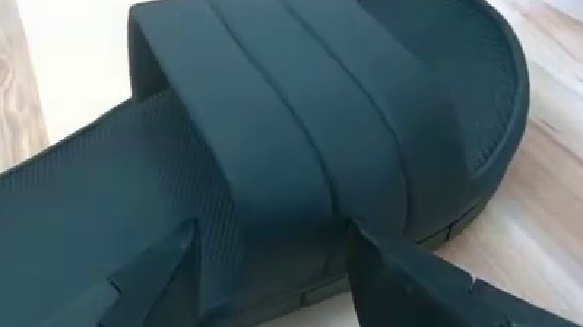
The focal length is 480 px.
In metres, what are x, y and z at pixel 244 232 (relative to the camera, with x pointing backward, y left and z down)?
(-0.107, 0.011, 0.016)

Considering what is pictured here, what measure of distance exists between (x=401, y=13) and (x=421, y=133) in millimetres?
79

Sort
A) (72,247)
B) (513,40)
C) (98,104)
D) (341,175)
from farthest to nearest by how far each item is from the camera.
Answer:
(98,104), (513,40), (72,247), (341,175)

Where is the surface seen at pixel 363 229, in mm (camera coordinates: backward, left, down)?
(-99, -14, 13)

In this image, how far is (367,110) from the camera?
123mm

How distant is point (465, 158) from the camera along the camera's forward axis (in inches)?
5.27

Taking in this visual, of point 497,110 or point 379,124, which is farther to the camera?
point 497,110

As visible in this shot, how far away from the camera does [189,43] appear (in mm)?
133

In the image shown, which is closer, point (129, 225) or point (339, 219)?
point (339, 219)

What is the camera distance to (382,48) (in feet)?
0.445

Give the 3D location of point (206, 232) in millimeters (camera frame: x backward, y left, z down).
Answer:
(-135, 25, 20)

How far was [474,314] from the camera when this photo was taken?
0.067 metres

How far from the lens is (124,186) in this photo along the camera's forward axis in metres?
0.151

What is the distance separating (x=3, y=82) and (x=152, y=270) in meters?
0.206

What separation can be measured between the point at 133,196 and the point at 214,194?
0.091ft

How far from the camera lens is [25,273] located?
136 millimetres

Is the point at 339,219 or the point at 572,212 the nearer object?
the point at 339,219

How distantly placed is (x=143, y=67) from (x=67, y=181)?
48 mm

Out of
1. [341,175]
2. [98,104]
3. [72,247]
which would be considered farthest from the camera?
[98,104]

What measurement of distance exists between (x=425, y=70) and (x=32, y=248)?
129 millimetres

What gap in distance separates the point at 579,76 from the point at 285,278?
0.463 ft

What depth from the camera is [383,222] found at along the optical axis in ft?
0.401

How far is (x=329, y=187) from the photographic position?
11.4cm
